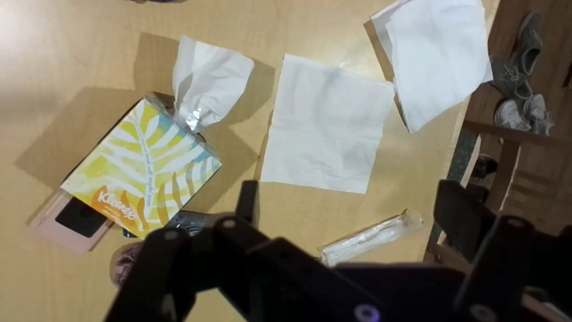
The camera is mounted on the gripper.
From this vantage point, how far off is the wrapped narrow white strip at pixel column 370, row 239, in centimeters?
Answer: 62.1 centimetres
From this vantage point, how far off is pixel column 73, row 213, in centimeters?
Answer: 45.9 centimetres
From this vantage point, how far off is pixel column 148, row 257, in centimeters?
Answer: 9.7 centimetres
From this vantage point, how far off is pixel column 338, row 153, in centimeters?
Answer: 56.3 centimetres
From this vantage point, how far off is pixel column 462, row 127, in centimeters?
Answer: 109.5 centimetres
